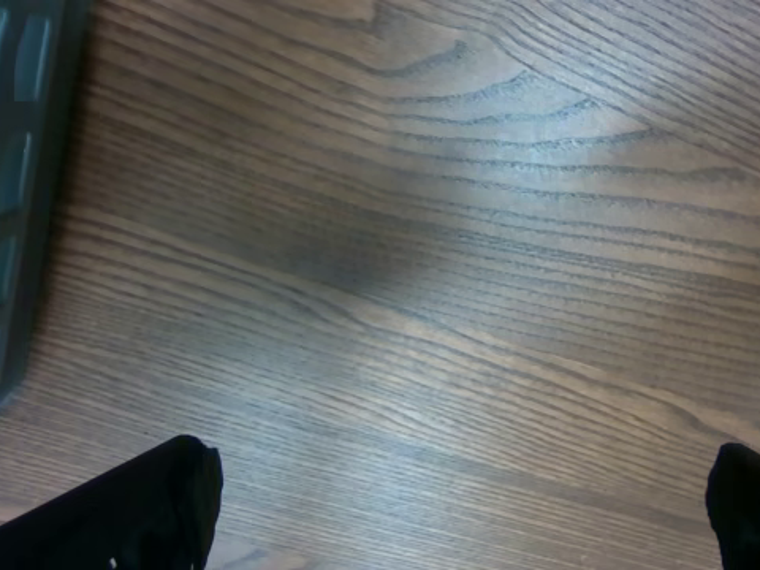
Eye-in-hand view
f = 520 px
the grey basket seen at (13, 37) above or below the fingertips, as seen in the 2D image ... above
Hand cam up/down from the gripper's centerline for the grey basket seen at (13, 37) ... up
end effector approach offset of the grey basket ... 89 mm
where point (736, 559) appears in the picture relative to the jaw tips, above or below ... below
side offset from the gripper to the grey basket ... left by 124 mm
